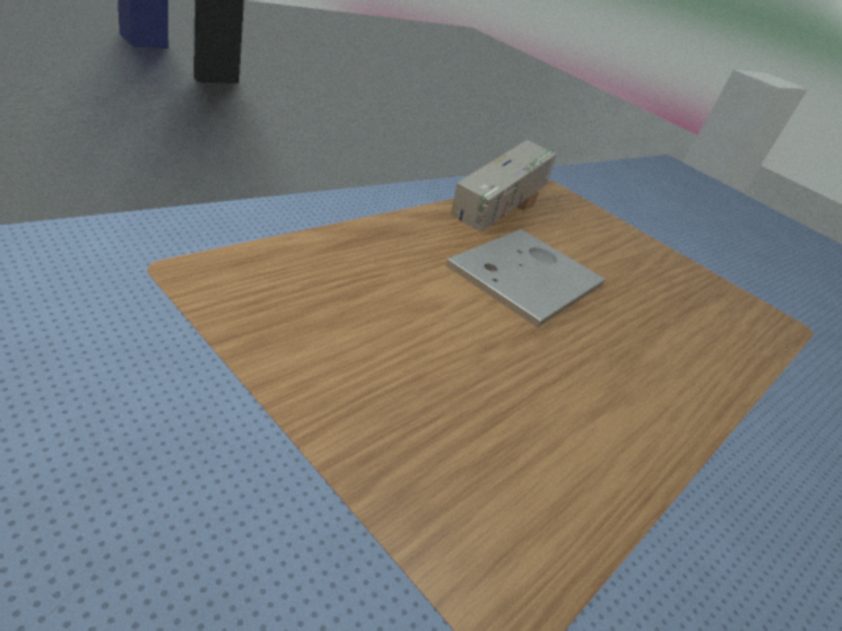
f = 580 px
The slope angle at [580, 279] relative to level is 0°.
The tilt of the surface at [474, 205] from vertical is 11°.
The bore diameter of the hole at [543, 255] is 3.7 cm.
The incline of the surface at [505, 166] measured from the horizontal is 11°.
